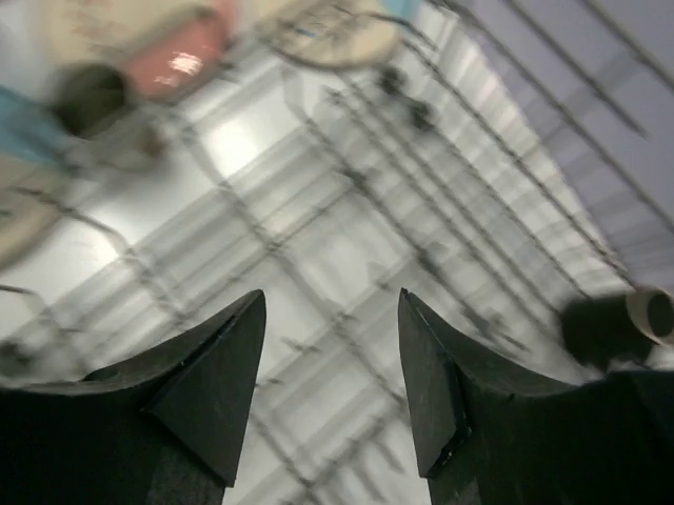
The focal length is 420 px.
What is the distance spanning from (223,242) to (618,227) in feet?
1.326

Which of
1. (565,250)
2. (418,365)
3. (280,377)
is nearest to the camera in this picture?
(418,365)

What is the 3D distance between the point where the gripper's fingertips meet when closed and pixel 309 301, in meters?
0.275

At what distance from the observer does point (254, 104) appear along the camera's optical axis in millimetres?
458

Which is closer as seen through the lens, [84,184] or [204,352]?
[204,352]

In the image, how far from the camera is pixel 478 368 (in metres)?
0.080

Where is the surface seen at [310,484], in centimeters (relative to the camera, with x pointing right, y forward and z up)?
(-3.1, 36.6, -20.8)

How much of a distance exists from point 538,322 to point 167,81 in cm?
46.3

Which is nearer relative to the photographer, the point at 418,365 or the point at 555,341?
the point at 418,365

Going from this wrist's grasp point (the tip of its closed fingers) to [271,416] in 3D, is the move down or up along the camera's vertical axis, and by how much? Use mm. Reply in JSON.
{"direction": "down", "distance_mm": 135}

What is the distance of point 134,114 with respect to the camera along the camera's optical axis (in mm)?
369

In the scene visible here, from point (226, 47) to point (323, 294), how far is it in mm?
297

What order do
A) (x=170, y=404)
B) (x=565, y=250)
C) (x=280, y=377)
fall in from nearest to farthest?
(x=170, y=404)
(x=280, y=377)
(x=565, y=250)

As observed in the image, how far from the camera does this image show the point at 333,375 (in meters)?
0.400

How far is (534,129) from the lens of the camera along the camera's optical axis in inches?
18.91

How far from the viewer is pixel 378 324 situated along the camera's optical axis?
415 mm

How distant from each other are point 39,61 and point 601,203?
0.623 m

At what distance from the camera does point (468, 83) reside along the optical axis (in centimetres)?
48.8

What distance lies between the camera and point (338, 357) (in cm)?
40.6

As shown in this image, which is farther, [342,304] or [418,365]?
[342,304]

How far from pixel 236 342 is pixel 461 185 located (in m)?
0.397

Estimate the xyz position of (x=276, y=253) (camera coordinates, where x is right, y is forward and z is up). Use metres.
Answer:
(-0.071, 0.427, -0.003)

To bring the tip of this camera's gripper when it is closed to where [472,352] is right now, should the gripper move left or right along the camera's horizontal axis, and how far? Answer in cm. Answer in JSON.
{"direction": "right", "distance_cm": 3.3}

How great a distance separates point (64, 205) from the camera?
41.5 centimetres

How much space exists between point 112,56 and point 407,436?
499mm

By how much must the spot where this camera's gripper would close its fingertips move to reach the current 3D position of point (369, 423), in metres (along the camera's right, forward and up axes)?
(0.028, 0.236, -0.143)

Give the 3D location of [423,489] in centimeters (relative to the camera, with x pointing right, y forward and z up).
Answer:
(1.9, 9.9, -5.8)
